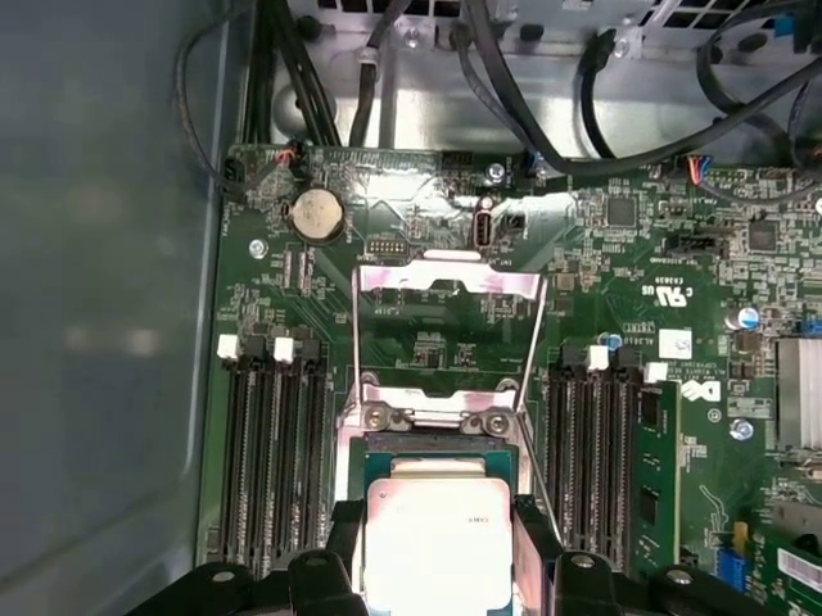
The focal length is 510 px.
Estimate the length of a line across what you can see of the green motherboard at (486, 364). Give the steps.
Real size ~ 21.8 cm
Edge pixels: (215, 359), (776, 371)
Size in the image = sqrt((776 - 215)**2 + (371 - 359)**2) = 561 px
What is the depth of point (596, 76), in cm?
22.1
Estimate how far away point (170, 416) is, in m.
0.177
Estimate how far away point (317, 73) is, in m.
0.230
